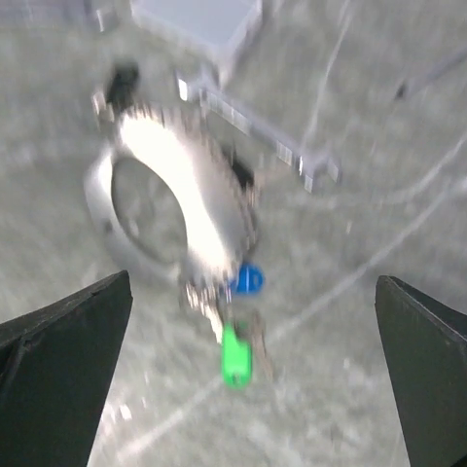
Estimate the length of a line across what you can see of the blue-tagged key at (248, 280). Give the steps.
Actual size ≈ 2.6 cm
Endpoints: (239, 294), (258, 268)
Size in the image = sqrt((258 - 239)^2 + (294 - 268)^2) = 32 px
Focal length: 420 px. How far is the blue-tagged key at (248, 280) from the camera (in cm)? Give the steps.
Depth = focal length * actual size / size in the image = 420 * 2.6 / 32 = 34.1 cm
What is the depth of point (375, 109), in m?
0.374
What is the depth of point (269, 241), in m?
0.348
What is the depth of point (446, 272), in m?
0.340
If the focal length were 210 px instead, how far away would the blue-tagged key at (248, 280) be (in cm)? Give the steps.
Depth = focal length * actual size / size in the image = 210 * 2.6 / 32 = 17.1 cm
